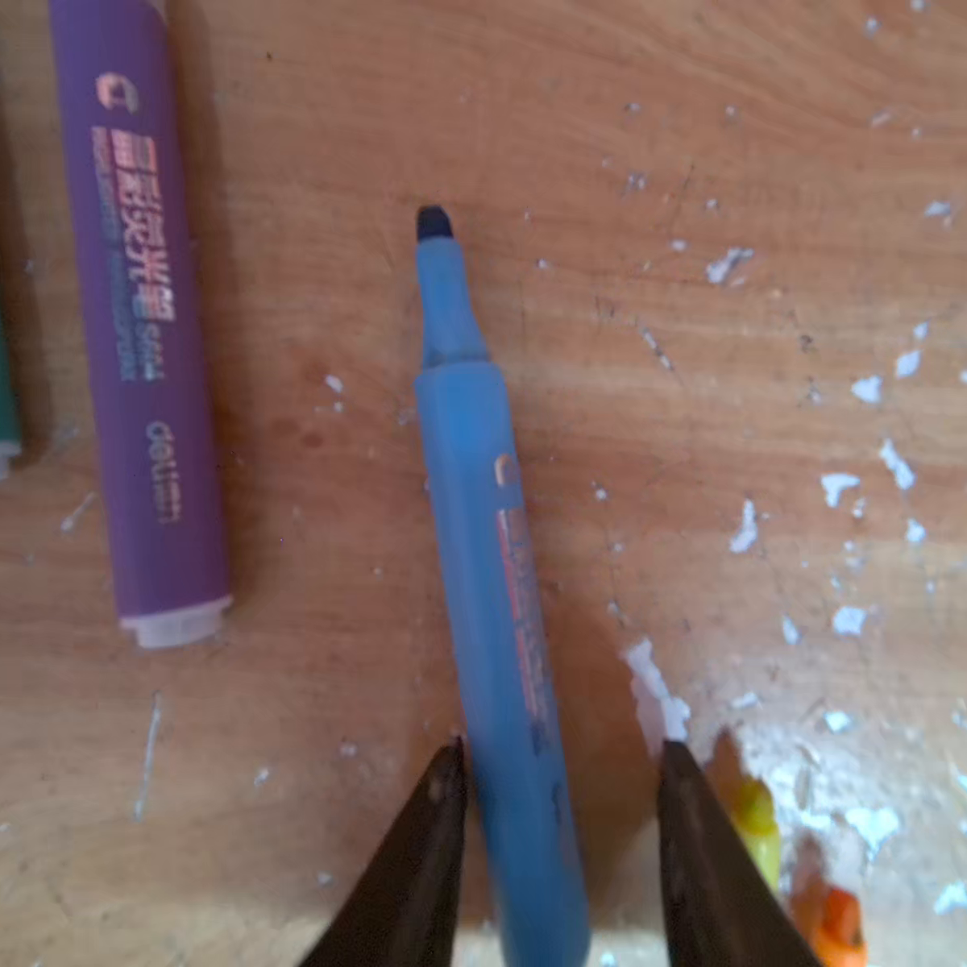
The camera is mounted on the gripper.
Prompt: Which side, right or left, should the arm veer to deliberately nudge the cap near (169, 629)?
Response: left

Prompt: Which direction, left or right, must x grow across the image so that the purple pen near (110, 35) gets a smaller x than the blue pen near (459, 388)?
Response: right

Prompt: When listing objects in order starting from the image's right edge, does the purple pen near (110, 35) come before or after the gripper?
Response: after

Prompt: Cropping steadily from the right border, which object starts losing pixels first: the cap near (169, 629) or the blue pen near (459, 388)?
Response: the blue pen

